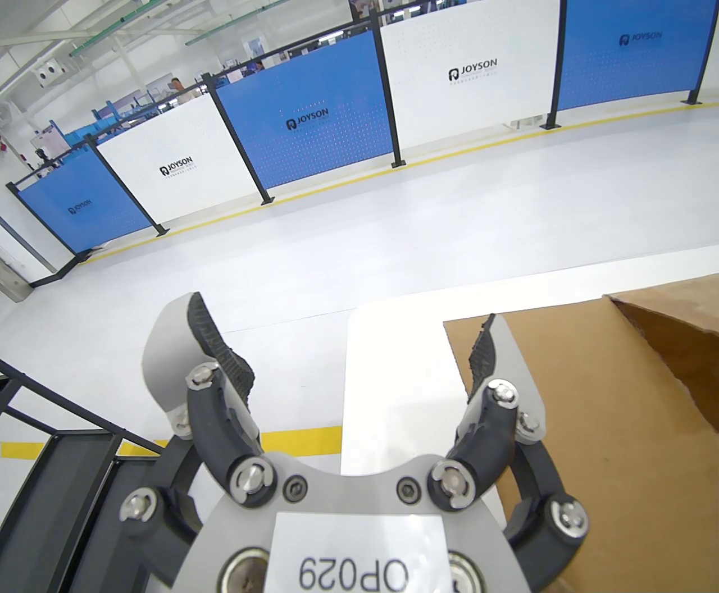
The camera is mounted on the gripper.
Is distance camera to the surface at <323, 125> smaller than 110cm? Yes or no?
No

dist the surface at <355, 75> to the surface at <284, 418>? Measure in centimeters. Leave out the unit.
260.4

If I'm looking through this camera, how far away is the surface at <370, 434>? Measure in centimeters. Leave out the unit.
31.8

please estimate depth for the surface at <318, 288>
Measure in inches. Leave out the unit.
64.0

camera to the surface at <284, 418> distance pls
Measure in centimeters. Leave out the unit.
110.7

